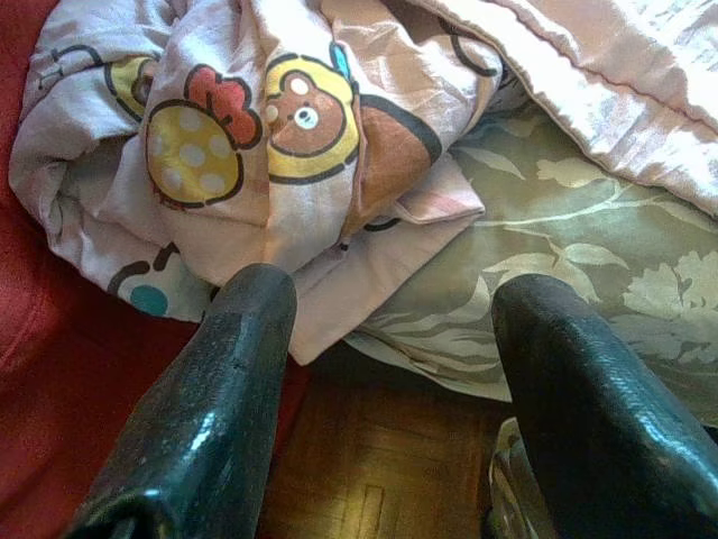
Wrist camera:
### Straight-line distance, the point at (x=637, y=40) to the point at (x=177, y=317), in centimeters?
Straight line: 36 cm.

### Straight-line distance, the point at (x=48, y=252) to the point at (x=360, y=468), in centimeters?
Straight line: 48 cm.

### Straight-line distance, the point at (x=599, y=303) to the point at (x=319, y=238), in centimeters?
Straight line: 19 cm.

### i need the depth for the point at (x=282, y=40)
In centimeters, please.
I'd say 25 cm.

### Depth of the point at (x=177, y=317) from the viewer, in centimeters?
Close to 33 cm.

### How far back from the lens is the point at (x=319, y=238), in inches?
About 10 in.

